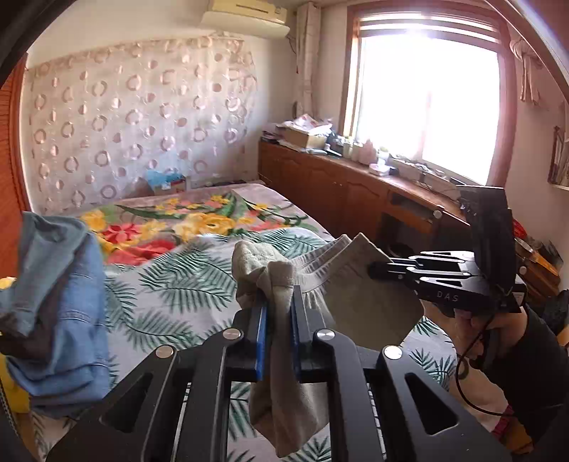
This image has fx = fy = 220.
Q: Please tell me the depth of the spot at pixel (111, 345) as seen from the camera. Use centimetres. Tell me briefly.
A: 21.3 cm.
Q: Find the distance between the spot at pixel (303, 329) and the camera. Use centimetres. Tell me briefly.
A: It's roughly 8.1 cm from the lens.
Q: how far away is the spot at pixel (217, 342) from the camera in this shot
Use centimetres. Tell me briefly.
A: Around 7.1 cm.
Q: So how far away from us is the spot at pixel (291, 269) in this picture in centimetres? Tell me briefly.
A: The depth is 11.1 cm.
